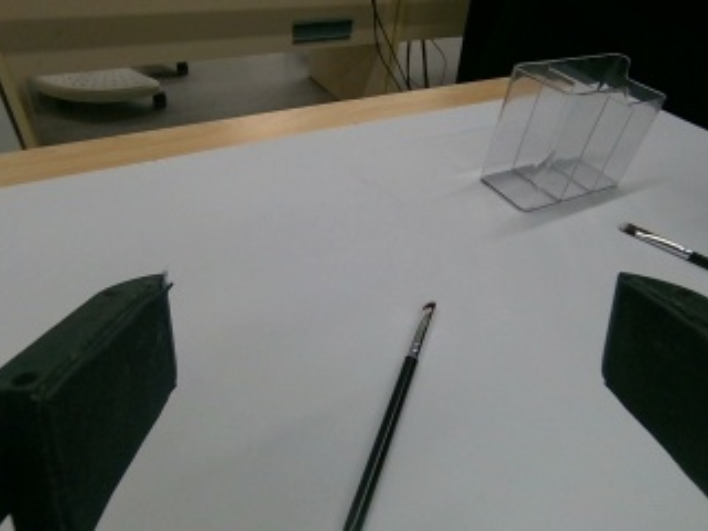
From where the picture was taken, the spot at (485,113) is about 547 millimetres away.
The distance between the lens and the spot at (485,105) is 569 millimetres.
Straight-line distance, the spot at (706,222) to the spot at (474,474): 342 millimetres.
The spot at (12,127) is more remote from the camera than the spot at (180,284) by 915 millimetres.
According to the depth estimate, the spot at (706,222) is 418 millimetres from the camera.
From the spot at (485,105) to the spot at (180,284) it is 429 millimetres.
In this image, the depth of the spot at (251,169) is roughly 406 millimetres.
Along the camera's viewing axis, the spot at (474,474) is 224 millimetres out.
